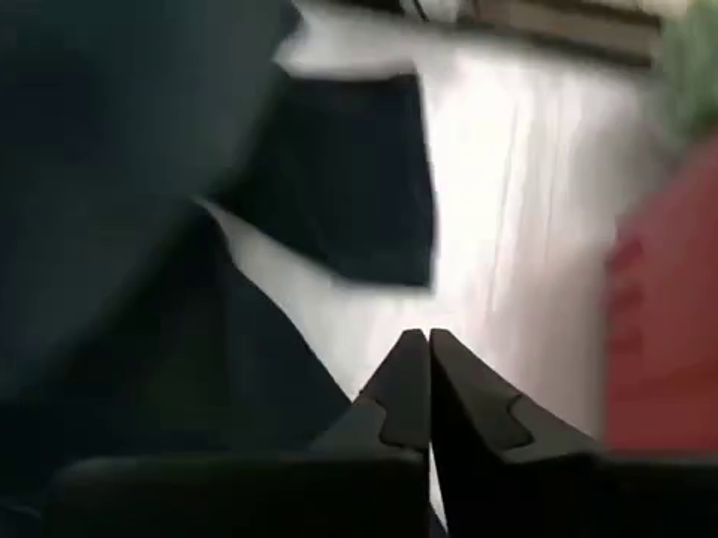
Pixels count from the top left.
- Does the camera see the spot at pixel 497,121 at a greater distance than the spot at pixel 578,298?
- yes
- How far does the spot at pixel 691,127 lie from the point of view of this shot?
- 13.7 inches
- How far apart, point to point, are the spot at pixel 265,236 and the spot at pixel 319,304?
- 2.9 inches
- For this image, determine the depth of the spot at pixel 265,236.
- 15.9 inches
